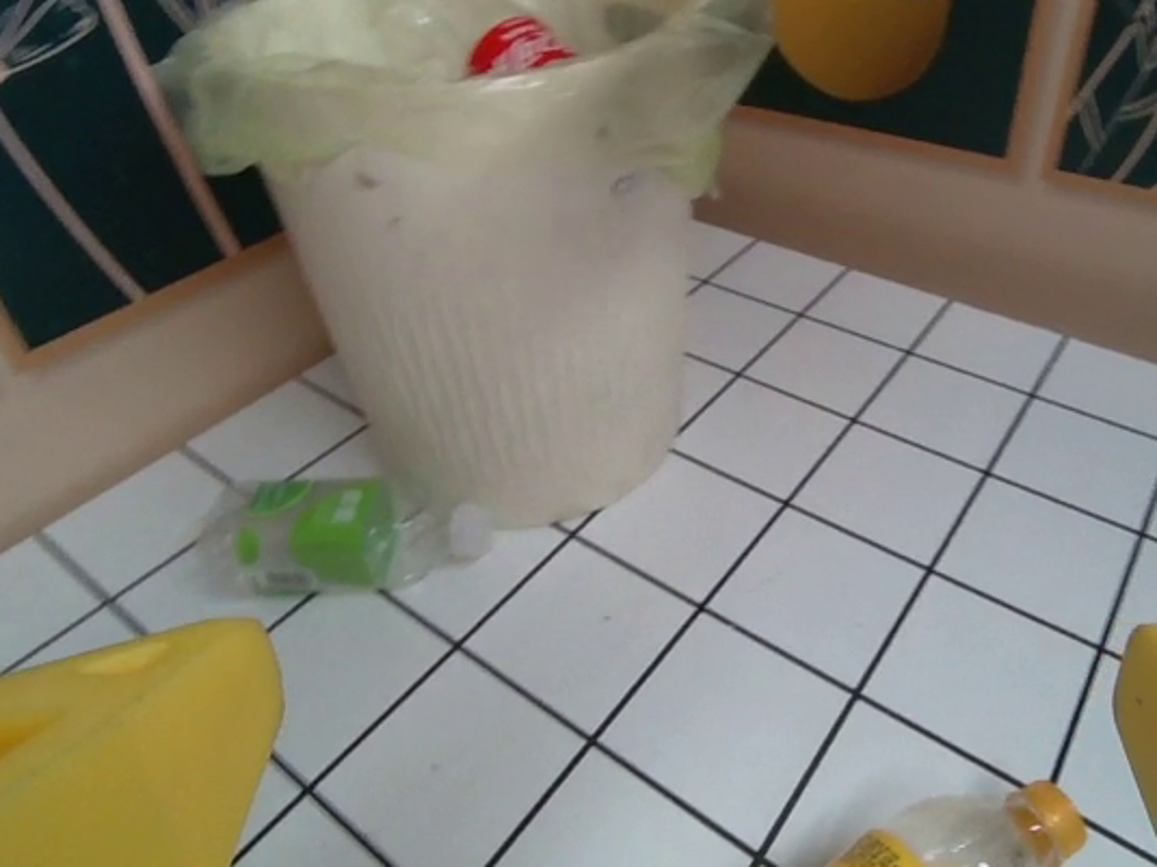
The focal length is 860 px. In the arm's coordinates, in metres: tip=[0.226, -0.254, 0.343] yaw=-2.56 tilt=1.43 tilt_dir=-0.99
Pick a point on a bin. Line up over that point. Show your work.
Bin: at (496, 327)
Going straight down, the gripper lands: below the picture
Gap right in the picture ≈ -0.105 m
Gap up in the picture ≈ 0.317 m
Picture right, in the arm's axes = (cos(yaw), sin(yaw)) = (cos(-2.56), sin(-2.56)) = (-0.836, -0.549)
Picture up, in the arm's axes = (-sin(yaw), cos(yaw)) = (0.549, -0.836)
Move = gap right · picture right + gap up · picture up = -0.105 · (-0.836, -0.549) + 0.317 · (0.549, -0.836) = (0.262, -0.207) m
Goal = tip + move = (0.226, -0.254) + (0.262, -0.207) = (0.488, -0.461) m
Distance to move = √(0.262² + (-0.207)²) = 0.334 m
Already lined up (within 0.02 m)? 0.334 ≥ 0.02, so no
